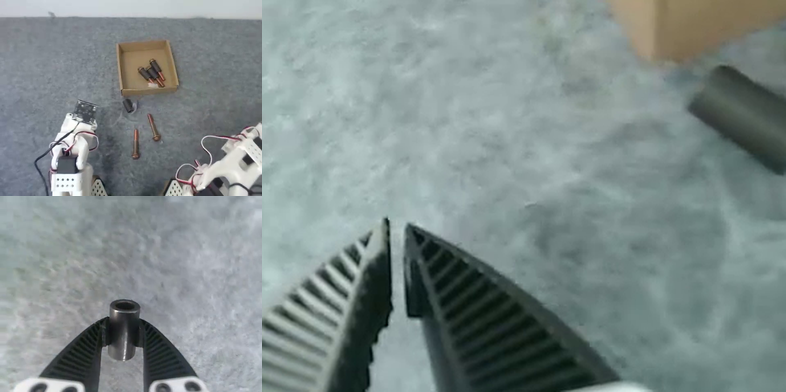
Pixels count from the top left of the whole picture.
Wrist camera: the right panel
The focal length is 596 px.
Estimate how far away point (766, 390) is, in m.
0.141
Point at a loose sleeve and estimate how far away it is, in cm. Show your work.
Pixel: (757, 117)
Edge pixels: (740, 147), (780, 93)
Size in the image = √((780 - 740)² + (147 - 93)²) = 67 px
Real size ≈ 1.9 cm
Distance from the camera = focal length × real size / size in the image = 596 × 1.9 / 67 = 16.9 cm
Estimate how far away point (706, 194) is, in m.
0.164
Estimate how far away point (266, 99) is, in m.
0.220
